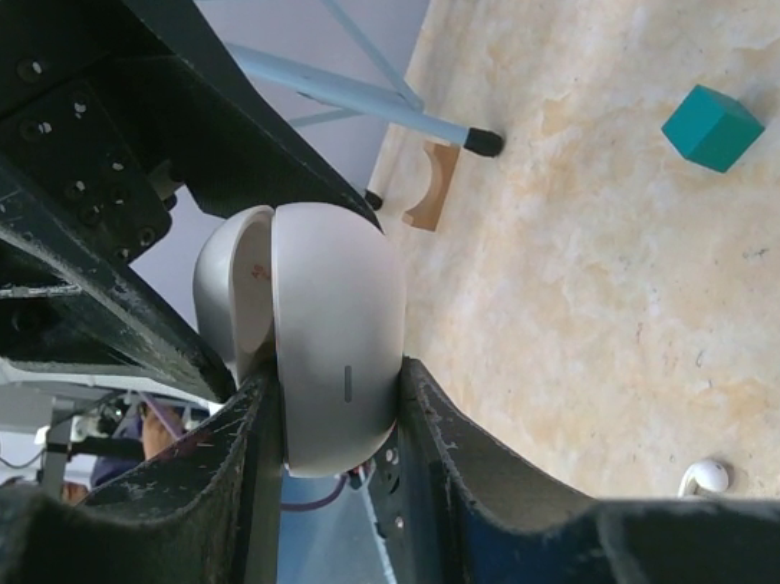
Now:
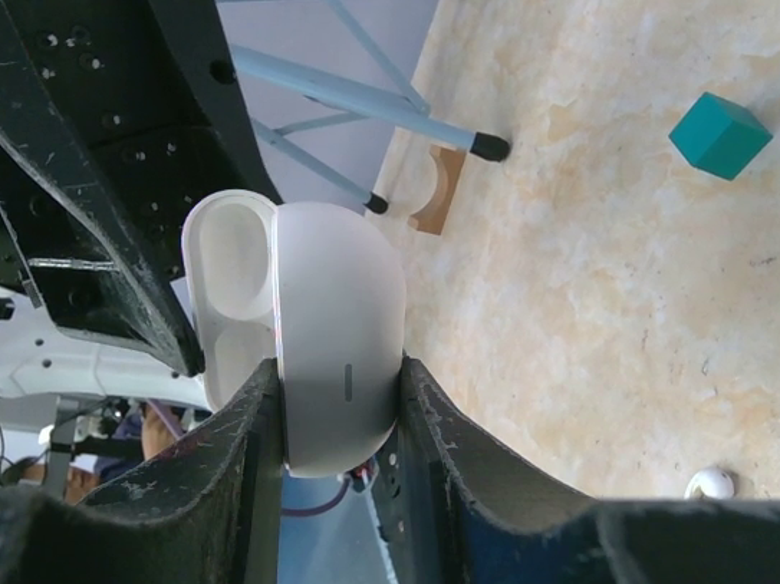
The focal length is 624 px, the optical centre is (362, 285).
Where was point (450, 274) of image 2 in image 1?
[445, 270]
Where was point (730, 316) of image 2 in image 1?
[724, 308]
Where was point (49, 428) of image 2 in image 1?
[45, 428]
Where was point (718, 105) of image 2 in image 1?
[711, 97]
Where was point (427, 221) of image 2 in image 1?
[421, 217]
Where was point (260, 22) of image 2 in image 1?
[252, 19]
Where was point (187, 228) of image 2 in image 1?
moved
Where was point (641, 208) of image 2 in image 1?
[634, 202]
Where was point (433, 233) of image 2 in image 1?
[427, 229]
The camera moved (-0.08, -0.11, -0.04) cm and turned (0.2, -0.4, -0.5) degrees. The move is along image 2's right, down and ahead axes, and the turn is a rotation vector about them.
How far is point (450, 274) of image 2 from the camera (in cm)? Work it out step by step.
Same point in image 1: (445, 270)
Lens distortion: small
Without the rotation = (445, 270) rotated by (-0.2, 0.4, 0.5) degrees = (450, 273)
Shift in y = 273 - 274 = -1 px, too small to triangulate
Estimated depth ≈ 52.6 cm
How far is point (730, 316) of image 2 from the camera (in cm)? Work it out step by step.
Same point in image 1: (724, 308)
Lens distortion: small
Without the rotation = (724, 308) rotated by (-0.2, 0.4, 0.5) degrees = (730, 313)
Shift in y = 313 - 316 = -3 px, too small to triangulate
Estimated depth ≈ 26.8 cm
